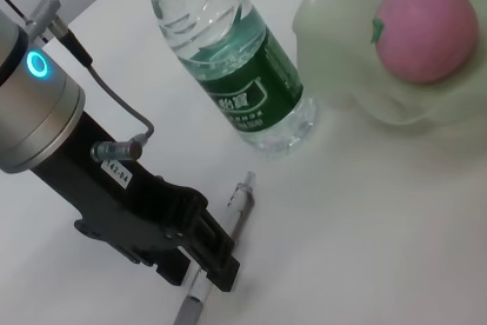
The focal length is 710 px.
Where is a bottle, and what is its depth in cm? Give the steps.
Position in the image: (212, 24)
Edge pixels: (181, 63), (255, 9)
Span in the image = √((255 − 181)² + (63 − 9)²) = 92 px
Physical span ≈ 5.7 cm
Distance from the camera = focal length × physical span / span in the image = 710 × 5.7 / 92 = 44.0 cm
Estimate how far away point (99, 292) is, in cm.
49.5
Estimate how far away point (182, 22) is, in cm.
43.4
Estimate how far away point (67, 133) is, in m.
0.34
